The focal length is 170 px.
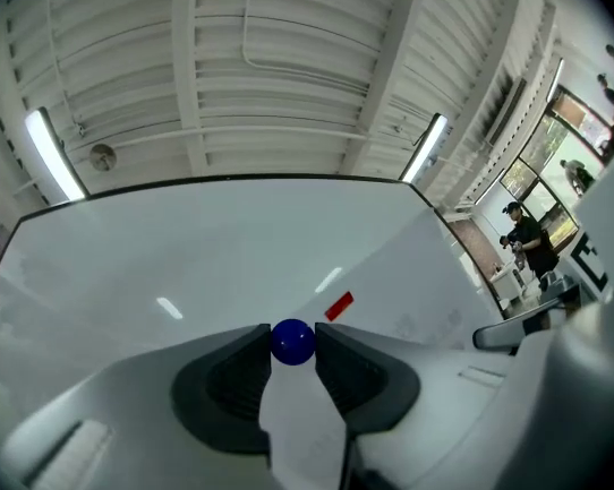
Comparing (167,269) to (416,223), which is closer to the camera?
(167,269)

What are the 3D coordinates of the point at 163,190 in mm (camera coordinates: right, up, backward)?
(-261, 99, -243)

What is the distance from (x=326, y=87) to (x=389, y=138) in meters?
0.991

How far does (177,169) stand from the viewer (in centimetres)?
119.3

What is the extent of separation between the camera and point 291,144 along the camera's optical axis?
1.457m

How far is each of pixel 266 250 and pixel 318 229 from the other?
0.095 metres

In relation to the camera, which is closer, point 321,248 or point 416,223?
point 321,248

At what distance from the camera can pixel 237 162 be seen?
1.415 m

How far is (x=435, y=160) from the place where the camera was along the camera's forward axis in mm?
1694

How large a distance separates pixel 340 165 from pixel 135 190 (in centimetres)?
194.8

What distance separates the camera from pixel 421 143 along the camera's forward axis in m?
1.413

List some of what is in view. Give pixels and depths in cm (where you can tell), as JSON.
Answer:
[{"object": "blue magnet", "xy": [293, 343]}, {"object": "whiteboard", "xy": [213, 246], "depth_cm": 21.3}]

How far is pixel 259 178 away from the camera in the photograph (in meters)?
0.316

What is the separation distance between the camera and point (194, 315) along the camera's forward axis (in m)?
0.160

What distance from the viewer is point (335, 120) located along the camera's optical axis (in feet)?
4.503

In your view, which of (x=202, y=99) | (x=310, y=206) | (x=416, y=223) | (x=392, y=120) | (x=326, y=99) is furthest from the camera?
(x=392, y=120)

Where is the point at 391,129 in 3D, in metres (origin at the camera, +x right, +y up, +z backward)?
(0.970, 1.279, -1.611)

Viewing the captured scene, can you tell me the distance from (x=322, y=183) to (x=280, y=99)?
125.9cm
